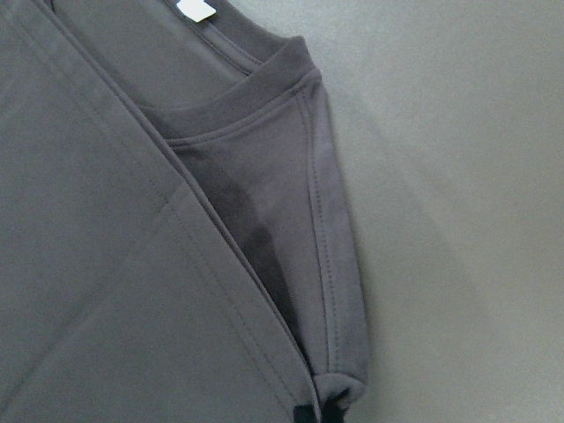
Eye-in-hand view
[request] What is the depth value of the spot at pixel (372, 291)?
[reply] roughly 7.6 inches
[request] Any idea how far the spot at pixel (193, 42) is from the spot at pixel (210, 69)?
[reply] roughly 0.7 inches
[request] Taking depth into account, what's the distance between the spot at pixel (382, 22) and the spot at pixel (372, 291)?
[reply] roughly 5.1 inches
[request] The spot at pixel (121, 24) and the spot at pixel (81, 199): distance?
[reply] roughly 4.2 inches
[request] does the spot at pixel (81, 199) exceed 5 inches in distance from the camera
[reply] yes
